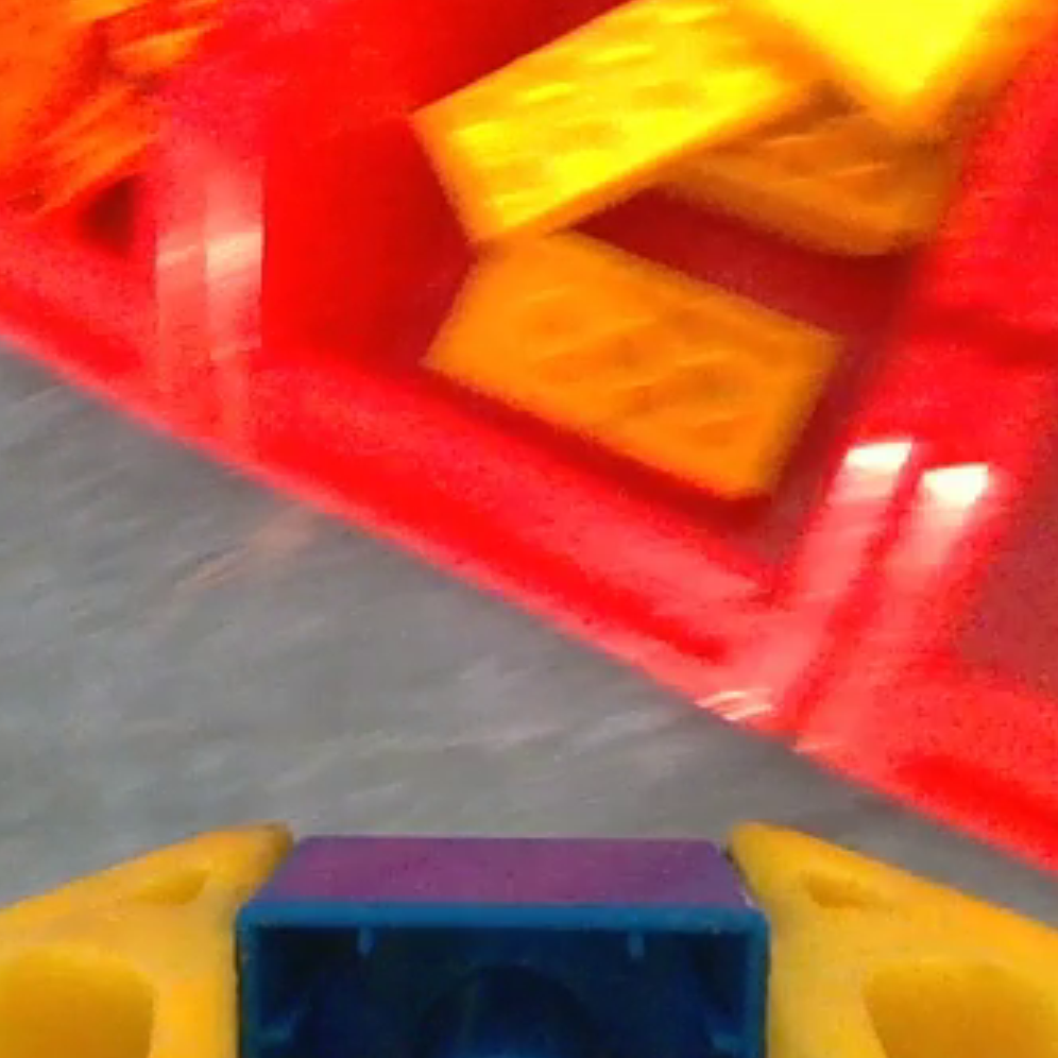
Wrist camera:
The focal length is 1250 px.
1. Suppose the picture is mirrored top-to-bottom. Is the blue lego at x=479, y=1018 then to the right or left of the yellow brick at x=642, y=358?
left
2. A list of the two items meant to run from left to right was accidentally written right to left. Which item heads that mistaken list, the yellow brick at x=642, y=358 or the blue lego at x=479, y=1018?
the yellow brick
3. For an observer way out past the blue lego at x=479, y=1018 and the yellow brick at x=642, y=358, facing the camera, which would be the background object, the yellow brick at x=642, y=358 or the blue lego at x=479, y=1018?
the blue lego
